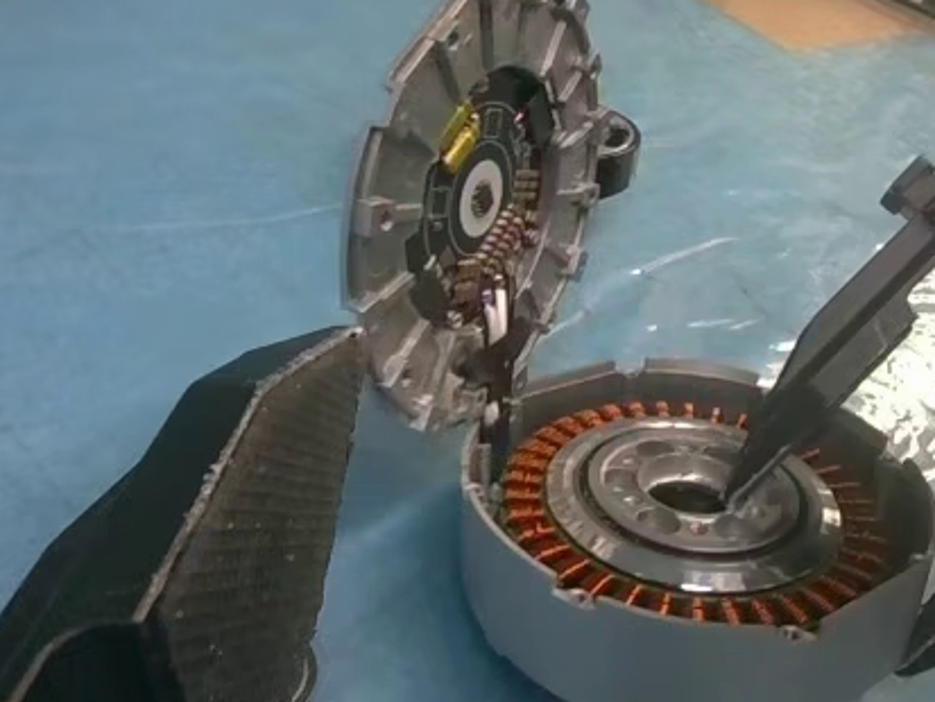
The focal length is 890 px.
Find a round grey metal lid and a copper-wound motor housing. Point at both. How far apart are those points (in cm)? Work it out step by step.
Round grey metal lid: at (472, 195), depth ~ 17.2 cm
Copper-wound motor housing: at (673, 614), depth ~ 15.1 cm
Offset in the image plane ~ 8.2 cm
Depth offset = 17.2 - 15.1 = 2.1 cm
Distance = sqrt(offset in the image plane**2 + depth offset**2) = sqrt(8.2**2 + 2.1**2) = 8.5 cm
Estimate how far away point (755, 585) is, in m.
0.161
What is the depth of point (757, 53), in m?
0.570
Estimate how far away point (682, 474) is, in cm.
18.6
